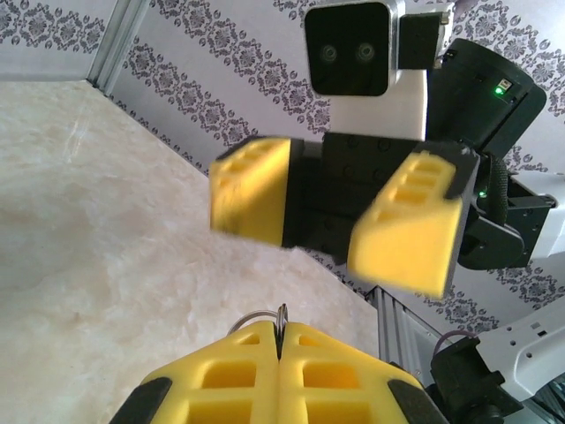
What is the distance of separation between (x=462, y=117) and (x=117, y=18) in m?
0.684

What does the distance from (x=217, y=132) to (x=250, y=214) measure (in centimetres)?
59.4

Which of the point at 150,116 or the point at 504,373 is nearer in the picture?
the point at 504,373

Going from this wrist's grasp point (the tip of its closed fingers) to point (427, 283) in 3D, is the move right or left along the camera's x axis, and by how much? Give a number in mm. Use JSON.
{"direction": "right", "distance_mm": 48}

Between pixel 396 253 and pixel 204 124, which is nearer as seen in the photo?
pixel 396 253

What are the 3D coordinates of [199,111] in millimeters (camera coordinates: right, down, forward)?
(-156, -210, 708)

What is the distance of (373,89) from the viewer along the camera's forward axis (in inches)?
6.53

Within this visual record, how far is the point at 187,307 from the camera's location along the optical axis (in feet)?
1.292

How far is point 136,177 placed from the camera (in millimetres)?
518

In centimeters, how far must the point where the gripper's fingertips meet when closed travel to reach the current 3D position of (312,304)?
47.0

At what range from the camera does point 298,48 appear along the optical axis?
2.043 feet

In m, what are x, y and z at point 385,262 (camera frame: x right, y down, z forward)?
(0.034, 0.015, 0.107)

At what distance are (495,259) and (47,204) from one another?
17.15 inches

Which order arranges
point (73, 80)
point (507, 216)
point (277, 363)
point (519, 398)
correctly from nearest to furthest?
point (277, 363)
point (507, 216)
point (519, 398)
point (73, 80)

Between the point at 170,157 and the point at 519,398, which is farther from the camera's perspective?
the point at 170,157

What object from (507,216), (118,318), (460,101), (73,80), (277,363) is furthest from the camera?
(73,80)

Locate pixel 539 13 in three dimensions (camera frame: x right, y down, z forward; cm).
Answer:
(40.1, -30.6, 52.4)

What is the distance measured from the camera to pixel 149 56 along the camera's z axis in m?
0.693

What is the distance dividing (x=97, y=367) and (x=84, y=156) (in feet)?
1.013

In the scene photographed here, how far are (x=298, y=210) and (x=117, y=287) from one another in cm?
25.2

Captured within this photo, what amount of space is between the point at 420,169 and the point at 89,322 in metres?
0.309

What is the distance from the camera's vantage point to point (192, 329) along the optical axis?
0.375 m

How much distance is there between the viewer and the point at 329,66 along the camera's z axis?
17.1 cm

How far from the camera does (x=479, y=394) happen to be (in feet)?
1.232

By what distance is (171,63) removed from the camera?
2.255 feet

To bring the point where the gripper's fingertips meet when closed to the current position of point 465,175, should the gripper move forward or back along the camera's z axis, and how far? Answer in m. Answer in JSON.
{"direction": "forward", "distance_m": 0.033}

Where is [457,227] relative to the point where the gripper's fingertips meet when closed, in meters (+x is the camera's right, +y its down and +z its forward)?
(0.058, -0.030, 0.019)
